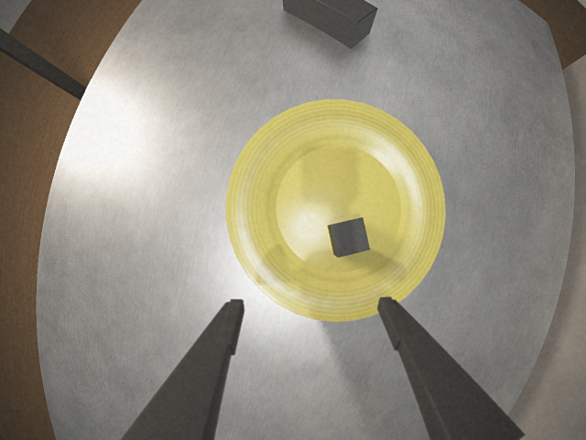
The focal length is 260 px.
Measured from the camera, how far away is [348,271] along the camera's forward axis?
0.230 m

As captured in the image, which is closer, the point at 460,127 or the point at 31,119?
the point at 460,127

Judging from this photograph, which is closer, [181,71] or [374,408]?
[374,408]

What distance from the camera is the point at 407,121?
239 mm

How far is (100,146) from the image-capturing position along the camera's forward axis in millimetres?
249

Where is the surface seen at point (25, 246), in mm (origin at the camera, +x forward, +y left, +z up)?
(1066, 1785, -174)

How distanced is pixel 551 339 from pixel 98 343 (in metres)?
0.756

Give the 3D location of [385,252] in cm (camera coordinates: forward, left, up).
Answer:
(23.0, -8.6, -3.0)

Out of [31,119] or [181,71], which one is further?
[31,119]

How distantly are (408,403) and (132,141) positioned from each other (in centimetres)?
43.4

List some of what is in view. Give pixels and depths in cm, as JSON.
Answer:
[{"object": "block", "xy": [336, 17], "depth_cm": 21.1}, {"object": "plate", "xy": [330, 185], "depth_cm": 23.4}, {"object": "cube", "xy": [348, 237], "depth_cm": 20.5}]

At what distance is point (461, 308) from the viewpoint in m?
0.228

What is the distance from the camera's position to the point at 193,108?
0.246 metres

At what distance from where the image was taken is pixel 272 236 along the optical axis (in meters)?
0.231

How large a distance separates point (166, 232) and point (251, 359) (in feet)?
0.505

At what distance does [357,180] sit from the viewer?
9.20 inches

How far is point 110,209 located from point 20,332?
219.3cm

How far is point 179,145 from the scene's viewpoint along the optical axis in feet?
0.803
